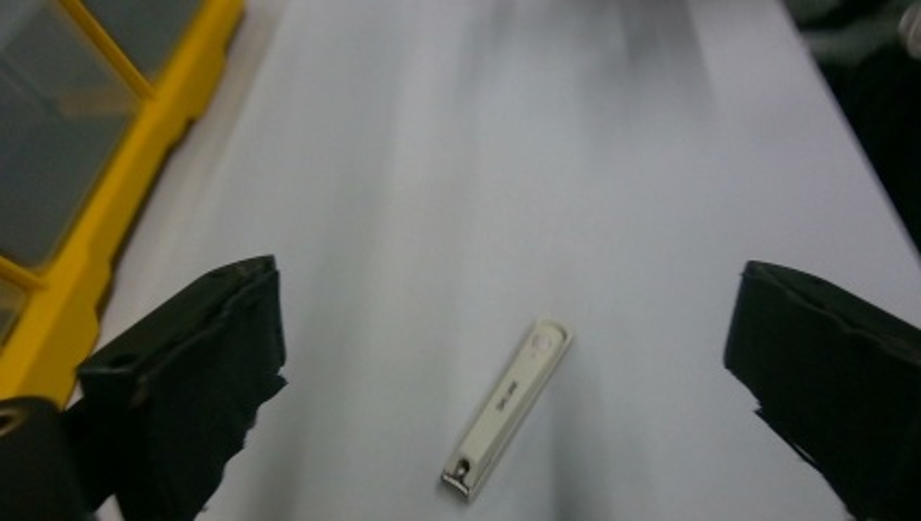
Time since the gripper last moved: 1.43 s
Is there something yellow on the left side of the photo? Yes, there is a yellow-framed object on the left side.
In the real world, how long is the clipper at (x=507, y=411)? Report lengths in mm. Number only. 67
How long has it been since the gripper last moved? It has been 1.43 seconds since the gripper last moved.
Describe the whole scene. A pale nail clipper lies on a plain whitish surface between two dark gripper jaws. A yellow-framed object with greyish panels is at the upper left, and the area past the right edge of the surface is dark.
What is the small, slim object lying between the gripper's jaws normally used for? It is normally used for trimming fingernails or toenails.
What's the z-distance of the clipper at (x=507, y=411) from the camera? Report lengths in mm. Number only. 158
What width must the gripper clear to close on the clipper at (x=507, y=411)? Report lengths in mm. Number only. 16
